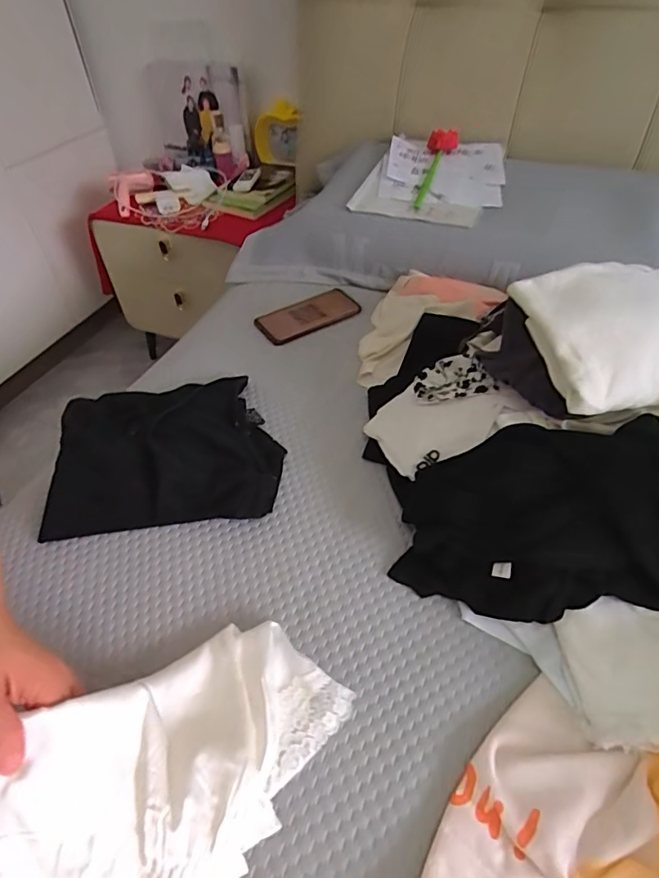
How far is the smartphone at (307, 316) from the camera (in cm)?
82.2
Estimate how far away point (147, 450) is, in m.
0.59
